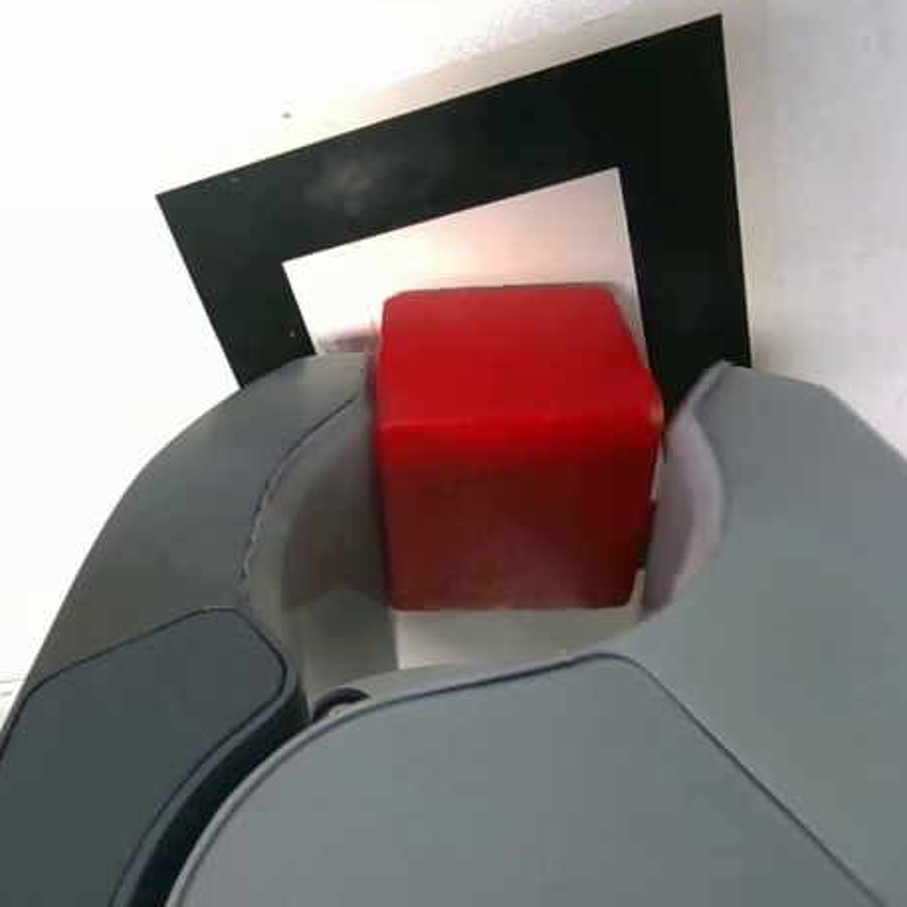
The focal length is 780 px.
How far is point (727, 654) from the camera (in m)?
0.064
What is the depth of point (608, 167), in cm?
13.0
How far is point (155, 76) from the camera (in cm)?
12.9
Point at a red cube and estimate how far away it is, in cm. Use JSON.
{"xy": [515, 442], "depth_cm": 10.7}
